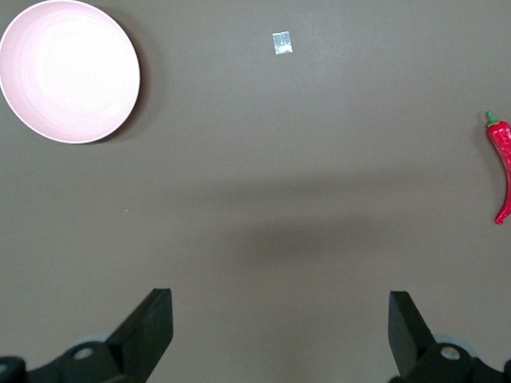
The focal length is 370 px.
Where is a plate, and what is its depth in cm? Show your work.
Position in the image: (68, 67)
Edges: (68, 0), (68, 143)
Size in pixels = 143 - 0 = 143 px
Real size ≈ 19.9 cm
Distance from the camera = focal length · real size / size in pixels = 370 · 19.9 / 143 = 51.5 cm
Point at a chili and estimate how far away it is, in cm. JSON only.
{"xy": [501, 135], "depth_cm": 53.3}
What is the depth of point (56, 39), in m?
0.522
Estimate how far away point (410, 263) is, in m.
0.588
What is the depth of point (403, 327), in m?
0.126
